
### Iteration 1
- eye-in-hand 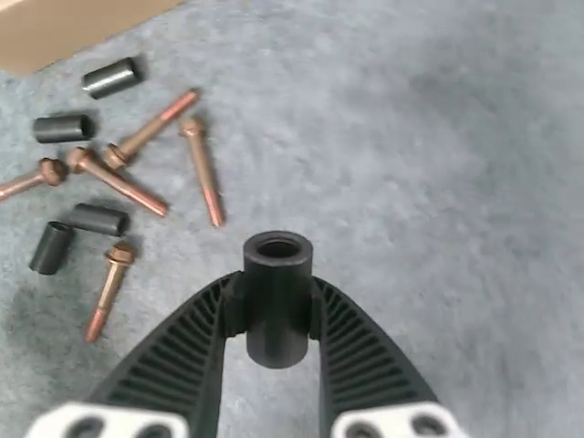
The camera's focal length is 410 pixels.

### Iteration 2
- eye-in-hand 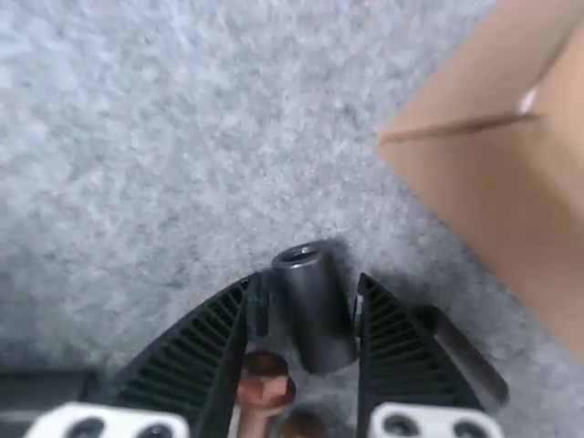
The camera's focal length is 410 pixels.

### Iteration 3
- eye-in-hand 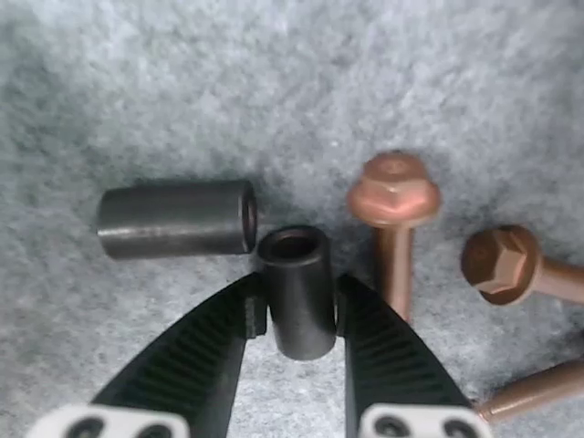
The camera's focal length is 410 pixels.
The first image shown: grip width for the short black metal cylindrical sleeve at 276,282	0.02 m
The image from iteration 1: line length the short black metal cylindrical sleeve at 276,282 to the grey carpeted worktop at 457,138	0.20 m
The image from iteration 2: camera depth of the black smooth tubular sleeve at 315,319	0.11 m
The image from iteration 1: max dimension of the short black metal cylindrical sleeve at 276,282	0.04 m
